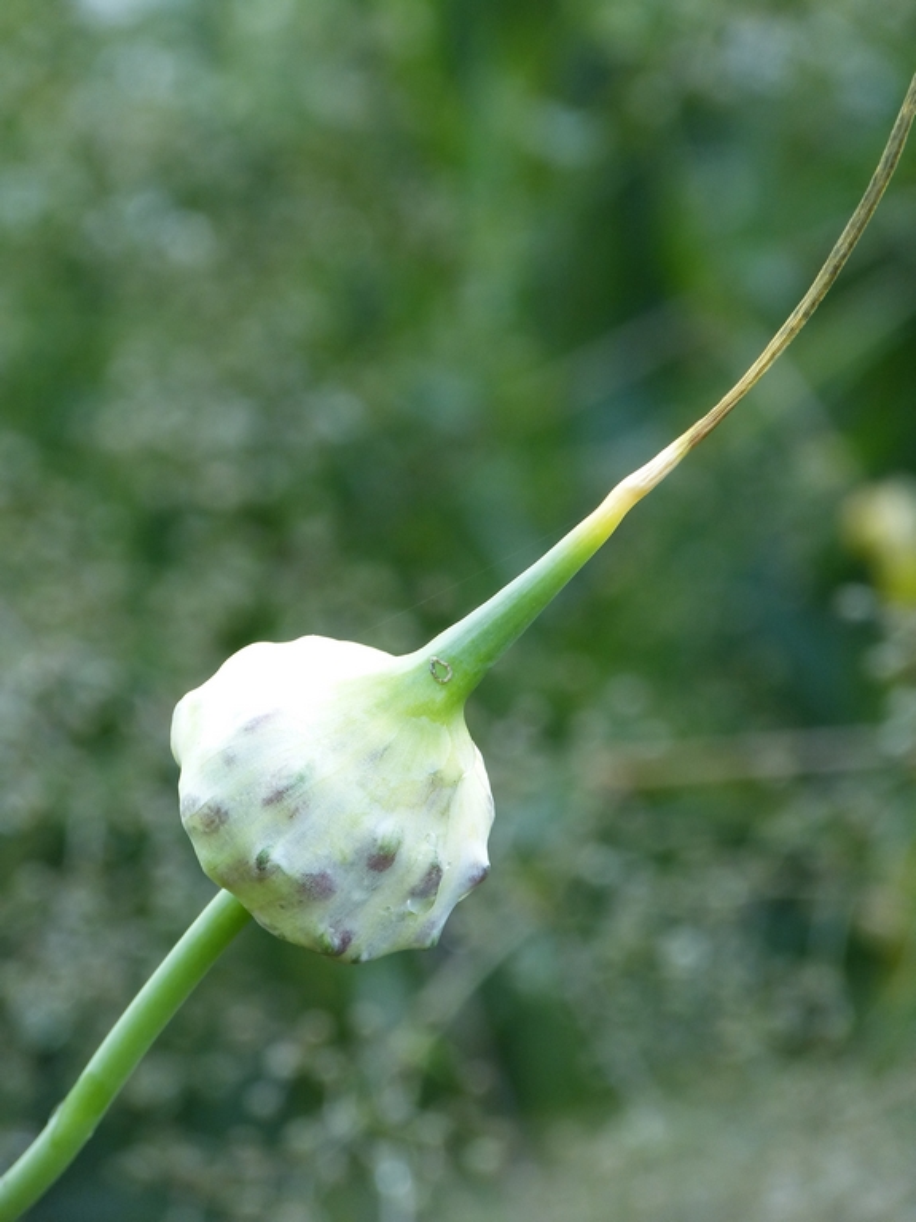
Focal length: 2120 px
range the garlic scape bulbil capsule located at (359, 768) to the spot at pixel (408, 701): 0.01m
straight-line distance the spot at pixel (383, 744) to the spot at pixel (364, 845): 0.01m
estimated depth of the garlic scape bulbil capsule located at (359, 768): 0.21m
